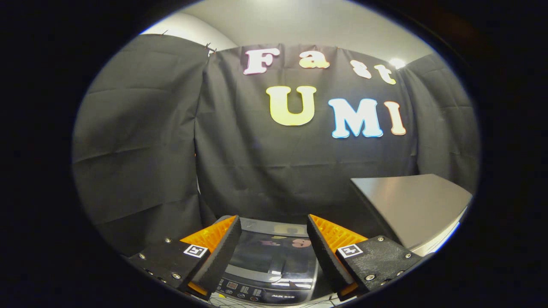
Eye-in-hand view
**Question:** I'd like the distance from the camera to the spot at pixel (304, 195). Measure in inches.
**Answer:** 33.0 in

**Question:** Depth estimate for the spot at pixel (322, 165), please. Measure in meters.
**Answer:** 0.829 m

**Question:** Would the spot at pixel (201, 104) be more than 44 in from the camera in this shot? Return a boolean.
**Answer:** false

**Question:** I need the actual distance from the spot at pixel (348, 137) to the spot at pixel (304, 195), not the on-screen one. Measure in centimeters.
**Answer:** 50.6 cm

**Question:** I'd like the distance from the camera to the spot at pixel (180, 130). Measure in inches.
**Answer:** 26.4 in

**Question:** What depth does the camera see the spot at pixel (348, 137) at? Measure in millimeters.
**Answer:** 798 mm

